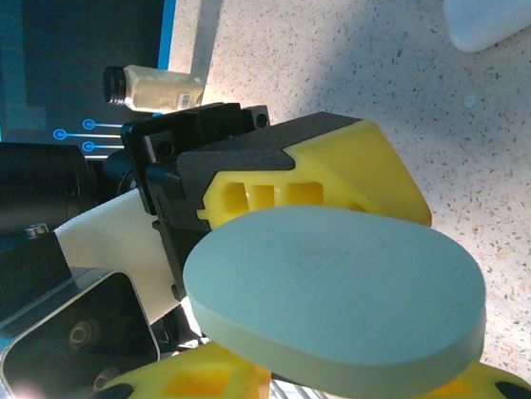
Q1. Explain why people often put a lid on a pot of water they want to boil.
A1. A lid traps heat and steam, so the water boils faster.

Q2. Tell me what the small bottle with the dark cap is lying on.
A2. The speckled light surface

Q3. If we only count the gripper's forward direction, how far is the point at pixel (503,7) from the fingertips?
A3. Around 14.7 cm to go.

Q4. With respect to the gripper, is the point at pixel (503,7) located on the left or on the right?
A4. I'd say right.

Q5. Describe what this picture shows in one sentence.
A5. A robot gripper with yellow and black fingers is at a pale blue-green oval object above a speckled light surface, with a small dark-capped bottle lying nearby.

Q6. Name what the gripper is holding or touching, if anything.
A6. A pale blue-green oval object

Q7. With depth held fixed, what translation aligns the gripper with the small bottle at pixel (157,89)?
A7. It needs 17.7 cm left and 0.3 cm up.

